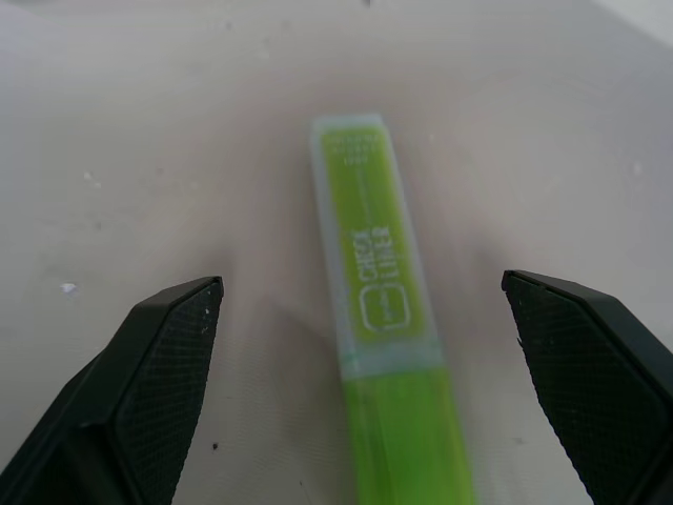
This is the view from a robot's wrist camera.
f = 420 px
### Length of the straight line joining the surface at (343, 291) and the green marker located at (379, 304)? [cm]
About 1.0 centimetres, straight-line.

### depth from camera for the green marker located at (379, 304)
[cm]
It's roughly 10.8 centimetres from the lens.

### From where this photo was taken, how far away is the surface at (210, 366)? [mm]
The depth is 117 millimetres.

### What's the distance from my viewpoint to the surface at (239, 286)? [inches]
Its depth is about 5.1 inches.

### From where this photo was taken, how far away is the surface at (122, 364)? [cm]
Close to 6.2 centimetres.

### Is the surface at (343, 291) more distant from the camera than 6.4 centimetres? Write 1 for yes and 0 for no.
1

